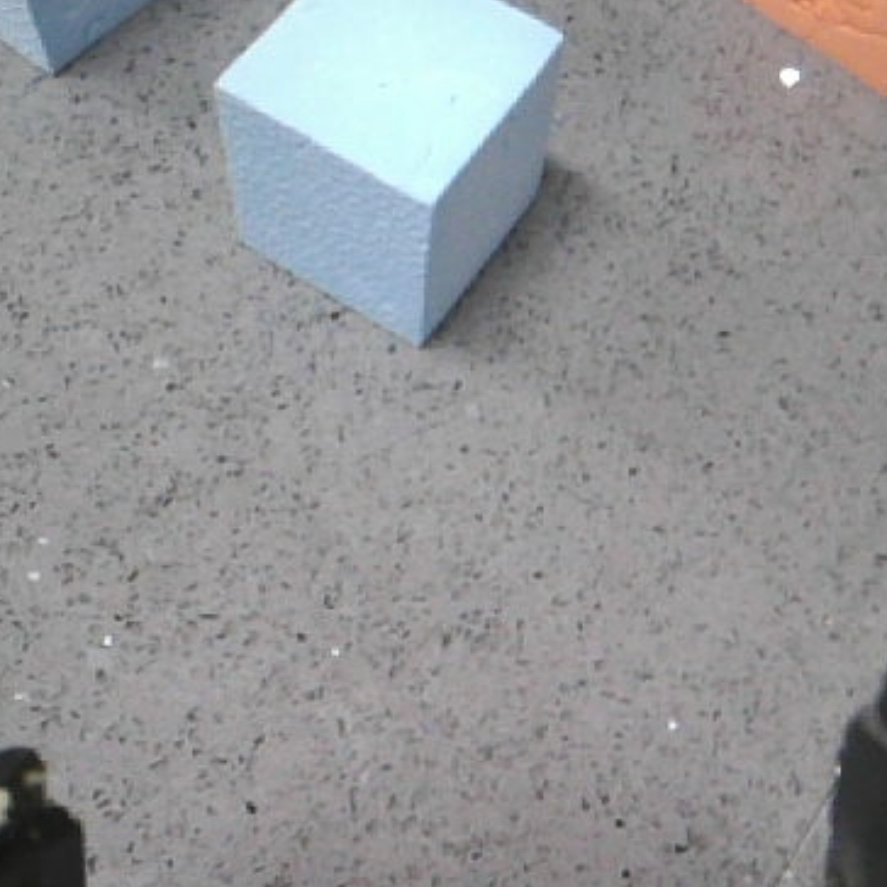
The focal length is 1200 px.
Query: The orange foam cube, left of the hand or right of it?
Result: right
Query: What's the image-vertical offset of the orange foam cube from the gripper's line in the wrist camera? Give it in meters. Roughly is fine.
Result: up: 0.08
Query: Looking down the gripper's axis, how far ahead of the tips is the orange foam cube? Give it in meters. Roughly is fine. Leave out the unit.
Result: 0.26
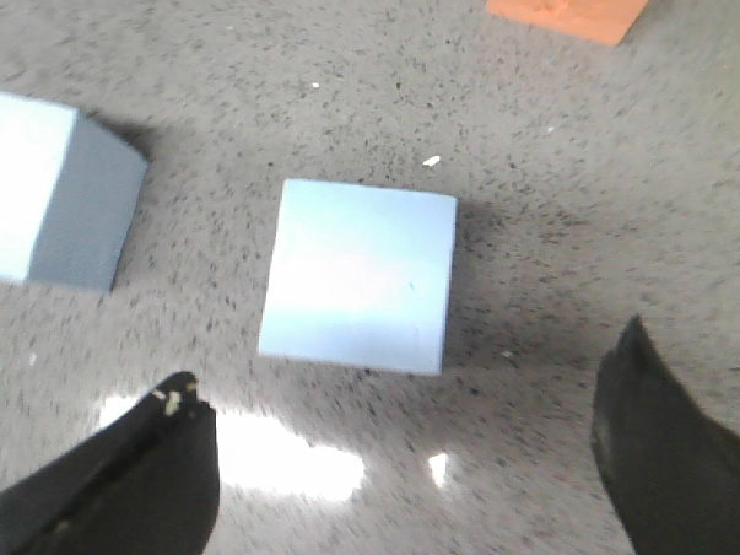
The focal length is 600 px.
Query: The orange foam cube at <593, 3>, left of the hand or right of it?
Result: right
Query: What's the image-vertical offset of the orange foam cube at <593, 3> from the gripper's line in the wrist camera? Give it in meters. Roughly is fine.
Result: up: 0.08
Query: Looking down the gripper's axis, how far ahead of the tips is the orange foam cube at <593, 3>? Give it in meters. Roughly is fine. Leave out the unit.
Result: 0.16
